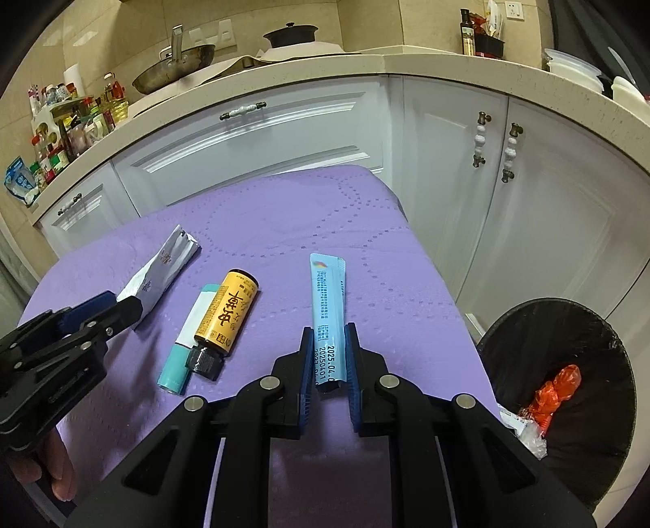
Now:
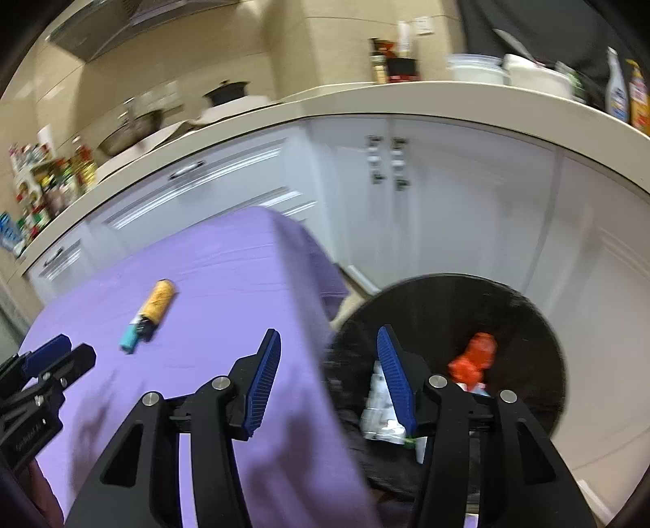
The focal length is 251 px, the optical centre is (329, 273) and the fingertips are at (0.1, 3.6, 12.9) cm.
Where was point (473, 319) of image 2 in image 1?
[569, 349]
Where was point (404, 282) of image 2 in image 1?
[530, 302]
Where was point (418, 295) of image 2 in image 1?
[536, 317]
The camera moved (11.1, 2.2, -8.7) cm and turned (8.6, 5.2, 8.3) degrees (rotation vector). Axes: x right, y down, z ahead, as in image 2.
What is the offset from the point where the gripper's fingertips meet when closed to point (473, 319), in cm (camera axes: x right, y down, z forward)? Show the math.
Same point in image 1: (569, 349)
Lens distortion: too large to triangulate
Estimated depth: about 30.2 cm
Right of the camera: about 20.1 cm
Down from the camera: about 6.3 cm
From the fingertips = (right, down, depth) - fingertips = (20.1, 6.3, 30.2) - (0.1, 3.6, 12.9) = (20.0, 2.7, 17.3) cm
Would closing now pinch that exact spot? no
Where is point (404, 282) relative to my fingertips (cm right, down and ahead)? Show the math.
Same point in image 1: (530, 302)
Lens distortion: too large to triangulate
Estimated depth: about 30.9 cm
Right of the camera: about 9.6 cm
Down from the camera: about 1.2 cm
From the fingertips = (right, down, depth) - fingertips = (9.6, 1.2, 30.9) - (0.1, 3.6, 12.9) = (9.5, -2.4, 18.0) cm
Would closing now pinch that exact spot? no
